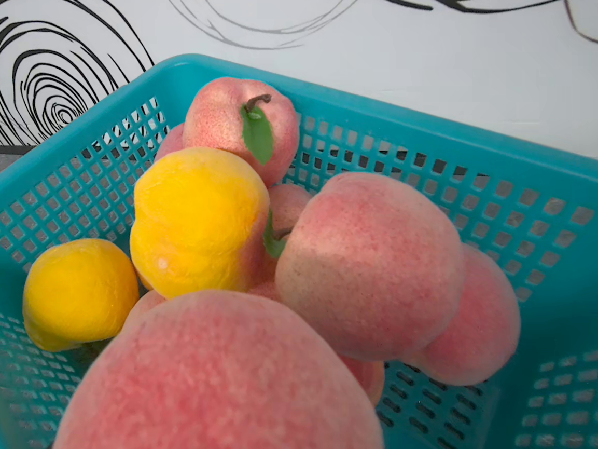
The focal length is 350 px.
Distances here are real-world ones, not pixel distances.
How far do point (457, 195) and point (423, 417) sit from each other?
4.76 inches

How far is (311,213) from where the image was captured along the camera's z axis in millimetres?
145

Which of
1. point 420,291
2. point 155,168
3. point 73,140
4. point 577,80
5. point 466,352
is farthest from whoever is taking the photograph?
point 577,80

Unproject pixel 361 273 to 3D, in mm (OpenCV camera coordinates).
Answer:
(20, 16, 134)

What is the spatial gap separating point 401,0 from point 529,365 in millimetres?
264

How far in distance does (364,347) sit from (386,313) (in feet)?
0.054

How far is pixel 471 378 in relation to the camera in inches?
7.99

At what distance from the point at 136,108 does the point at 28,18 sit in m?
0.209

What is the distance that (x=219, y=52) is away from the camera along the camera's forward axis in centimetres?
34.5

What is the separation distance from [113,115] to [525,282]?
0.970ft

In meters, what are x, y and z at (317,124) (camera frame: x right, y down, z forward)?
(0.010, -0.066, 0.253)

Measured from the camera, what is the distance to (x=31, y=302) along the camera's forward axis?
0.187 metres

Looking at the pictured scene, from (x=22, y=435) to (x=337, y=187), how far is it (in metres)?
0.165

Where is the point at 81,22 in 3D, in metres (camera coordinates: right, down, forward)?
(-0.233, -0.205, 0.324)

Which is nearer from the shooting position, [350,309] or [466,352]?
[350,309]

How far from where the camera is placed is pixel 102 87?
0.373 m

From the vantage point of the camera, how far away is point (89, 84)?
1.216ft

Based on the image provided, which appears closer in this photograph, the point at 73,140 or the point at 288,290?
the point at 288,290

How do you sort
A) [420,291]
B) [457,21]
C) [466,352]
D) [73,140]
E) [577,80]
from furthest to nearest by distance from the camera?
[577,80] → [457,21] → [73,140] → [466,352] → [420,291]

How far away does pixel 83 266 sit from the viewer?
19.7 centimetres

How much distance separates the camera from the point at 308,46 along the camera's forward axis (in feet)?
1.117

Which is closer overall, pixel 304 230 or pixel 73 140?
pixel 304 230

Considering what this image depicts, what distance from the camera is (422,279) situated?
13.6cm
